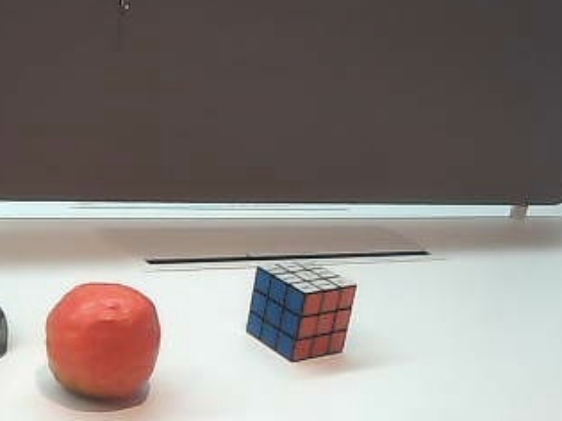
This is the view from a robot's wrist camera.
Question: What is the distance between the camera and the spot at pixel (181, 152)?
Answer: 0.876 m.

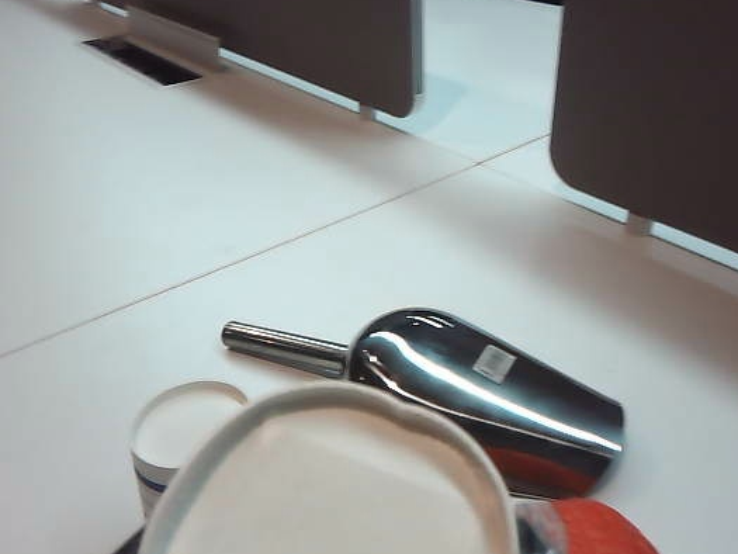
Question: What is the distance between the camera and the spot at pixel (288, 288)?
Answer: 0.529 m.

